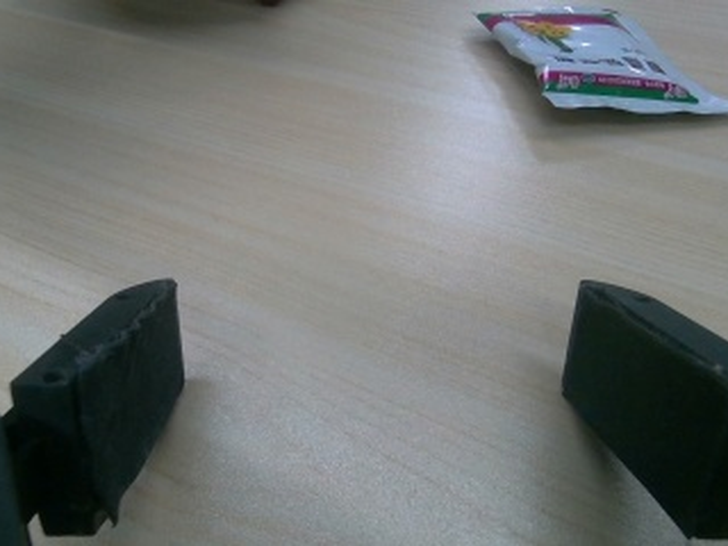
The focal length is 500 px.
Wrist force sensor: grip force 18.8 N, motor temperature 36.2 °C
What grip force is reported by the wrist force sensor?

The reported grip force is 18.8 N.

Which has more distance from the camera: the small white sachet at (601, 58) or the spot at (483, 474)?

the small white sachet at (601, 58)

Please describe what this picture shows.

The picture shows two dark gripper fingers above a pale wood-grain surface, with a mostly white packet bearing pink and green bands at the upper right and a small part of a dark reddish object at the top edge.

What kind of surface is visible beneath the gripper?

The surface is a light-coloured tabletop with a wood-grain pattern.

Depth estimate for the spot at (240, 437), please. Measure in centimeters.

9.3 cm

